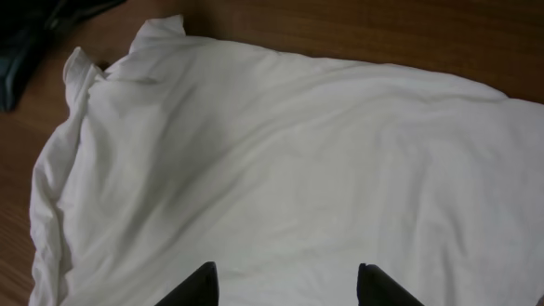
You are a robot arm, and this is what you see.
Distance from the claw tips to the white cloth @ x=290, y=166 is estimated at 267 mm.
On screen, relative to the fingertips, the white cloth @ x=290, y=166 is higher.
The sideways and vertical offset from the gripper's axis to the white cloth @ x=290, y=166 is 7 mm left and 79 mm down.
